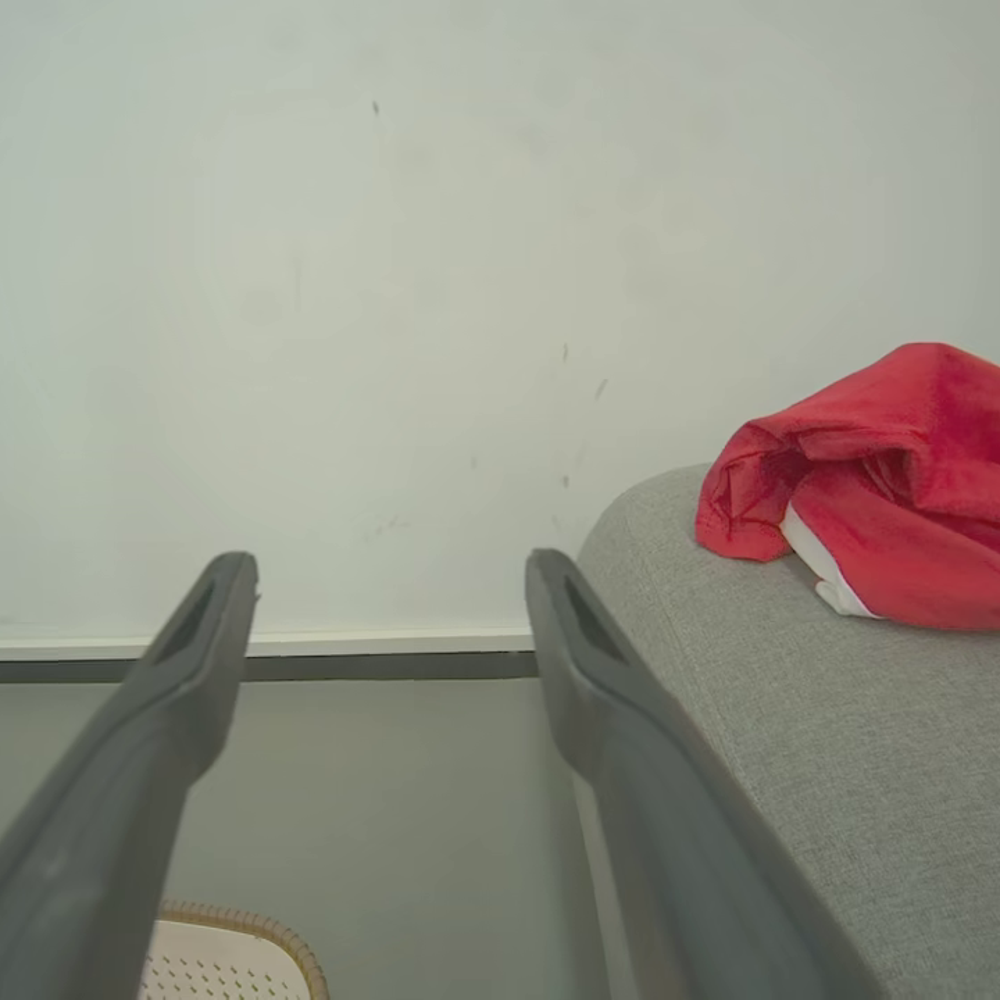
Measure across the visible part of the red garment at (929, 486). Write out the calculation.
Actual span ≈ 13.6 cm
Endpoints: (922, 627), (937, 344)
Apparent span = sqrt((937 - 922)^2 + (627 - 344)^2) = 283 px
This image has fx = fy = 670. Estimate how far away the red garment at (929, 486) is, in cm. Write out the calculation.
Depth = focal length * actual span / apparent span = 670 * 13.6 / 283 = 32.2 cm
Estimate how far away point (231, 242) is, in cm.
59.9
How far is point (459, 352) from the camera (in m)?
0.628
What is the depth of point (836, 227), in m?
0.547
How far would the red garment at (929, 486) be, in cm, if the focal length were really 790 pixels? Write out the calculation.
Depth = focal length * actual span / apparent span = 790 * 13.6 / 283 = 38.0 cm
